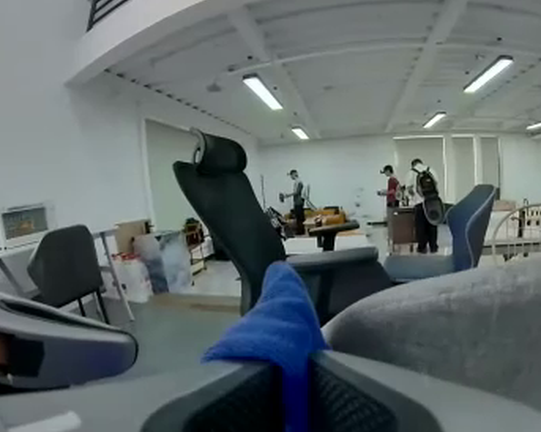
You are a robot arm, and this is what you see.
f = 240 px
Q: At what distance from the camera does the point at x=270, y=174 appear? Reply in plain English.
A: Close to 5.50 m.
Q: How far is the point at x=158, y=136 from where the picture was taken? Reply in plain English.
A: Depth: 3.65 m.
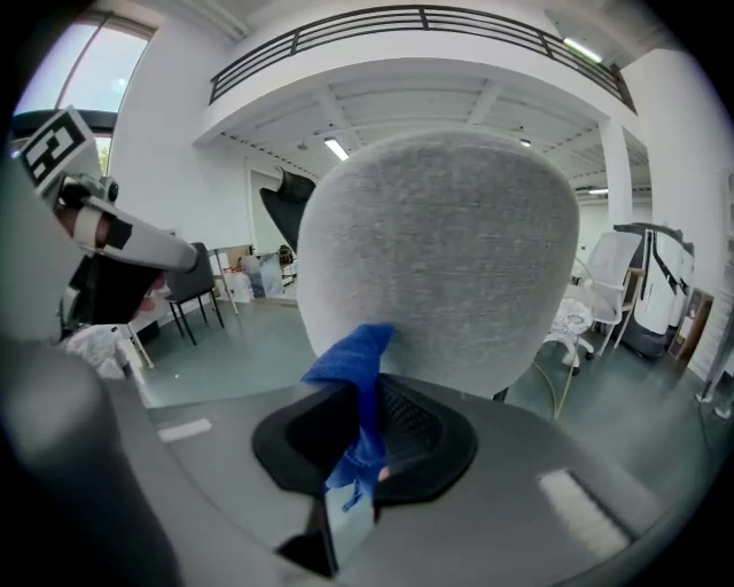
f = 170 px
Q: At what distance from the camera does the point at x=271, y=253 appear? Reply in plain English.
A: Close to 2.80 m.
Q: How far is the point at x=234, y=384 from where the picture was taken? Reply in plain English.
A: Depth: 0.79 m.
